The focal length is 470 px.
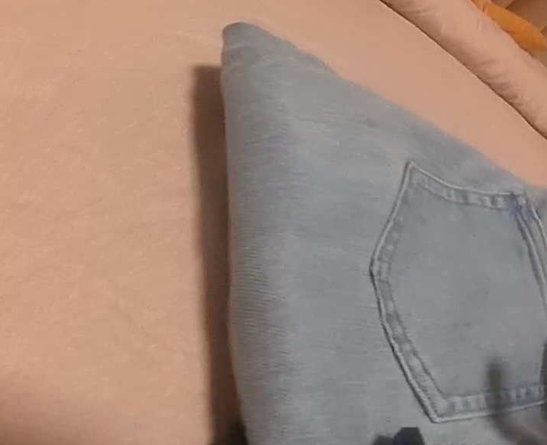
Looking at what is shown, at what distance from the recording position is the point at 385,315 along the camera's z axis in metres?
0.134

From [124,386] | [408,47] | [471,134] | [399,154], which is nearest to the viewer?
[124,386]

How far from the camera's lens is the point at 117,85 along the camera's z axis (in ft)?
0.573

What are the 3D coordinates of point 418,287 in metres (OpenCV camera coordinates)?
(0.047, 0.020, 0.148)

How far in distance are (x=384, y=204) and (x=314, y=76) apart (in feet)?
0.177

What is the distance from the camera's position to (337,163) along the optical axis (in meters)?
0.149

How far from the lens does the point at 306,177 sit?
13.9 cm

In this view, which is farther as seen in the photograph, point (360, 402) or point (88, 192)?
point (88, 192)

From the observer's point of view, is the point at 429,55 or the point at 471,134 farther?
the point at 429,55

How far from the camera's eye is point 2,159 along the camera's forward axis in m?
0.125

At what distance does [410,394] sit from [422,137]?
0.104 meters

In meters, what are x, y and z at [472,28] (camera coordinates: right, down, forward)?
(0.273, -0.297, 0.605)

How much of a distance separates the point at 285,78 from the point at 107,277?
0.087 metres

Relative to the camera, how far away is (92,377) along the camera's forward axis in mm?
101

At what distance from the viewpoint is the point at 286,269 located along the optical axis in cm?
12.0

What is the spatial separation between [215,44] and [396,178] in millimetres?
133

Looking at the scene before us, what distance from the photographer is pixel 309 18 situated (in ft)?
1.156

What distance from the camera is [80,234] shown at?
12.5 cm

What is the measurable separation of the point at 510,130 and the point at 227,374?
0.557 metres

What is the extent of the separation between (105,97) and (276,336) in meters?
0.114

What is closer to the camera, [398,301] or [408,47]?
[398,301]

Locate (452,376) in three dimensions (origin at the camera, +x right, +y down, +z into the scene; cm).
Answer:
(5.7, 4.8, 13.7)

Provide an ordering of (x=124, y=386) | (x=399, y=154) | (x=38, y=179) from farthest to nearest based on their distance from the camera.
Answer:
(x=399, y=154)
(x=38, y=179)
(x=124, y=386)
